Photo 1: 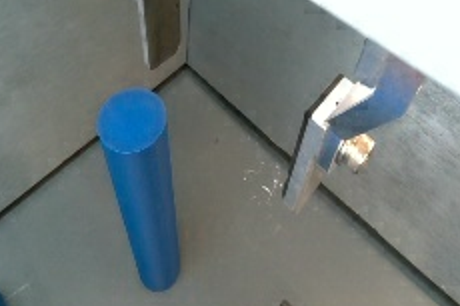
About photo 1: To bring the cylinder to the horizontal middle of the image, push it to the right.
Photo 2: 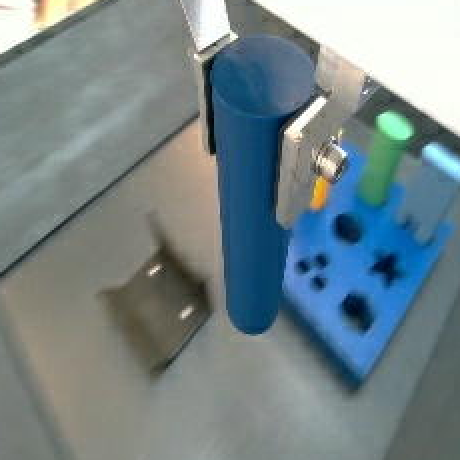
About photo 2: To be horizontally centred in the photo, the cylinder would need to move left.
